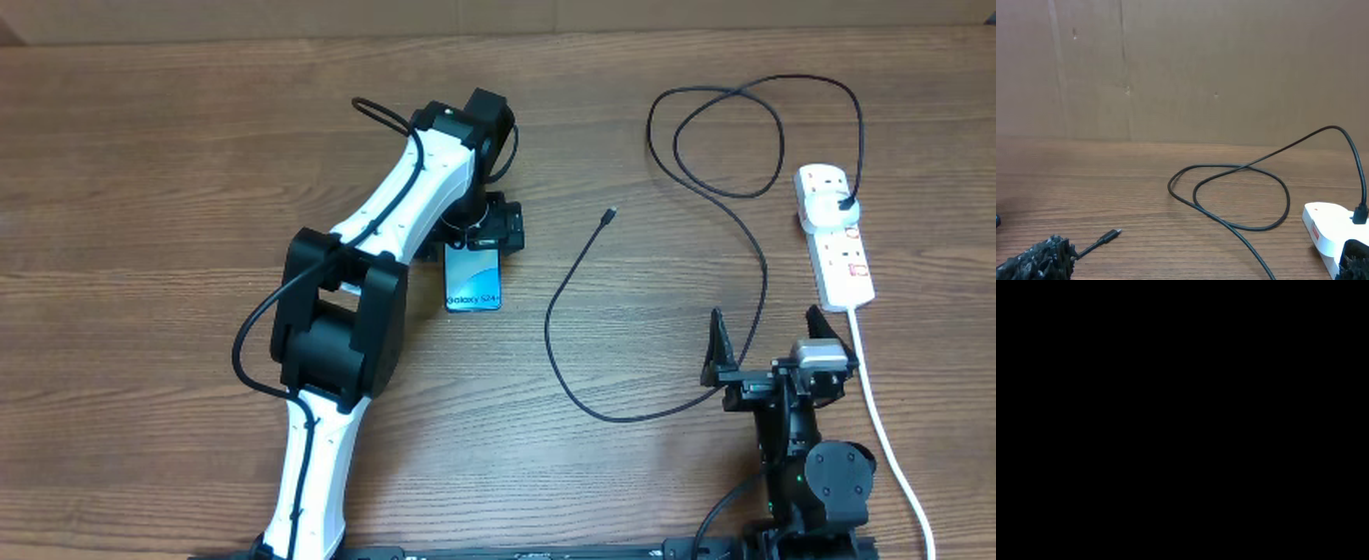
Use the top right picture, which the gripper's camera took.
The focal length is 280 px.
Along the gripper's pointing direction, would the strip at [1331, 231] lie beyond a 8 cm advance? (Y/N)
Y
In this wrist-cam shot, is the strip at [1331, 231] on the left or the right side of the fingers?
Right, I think.
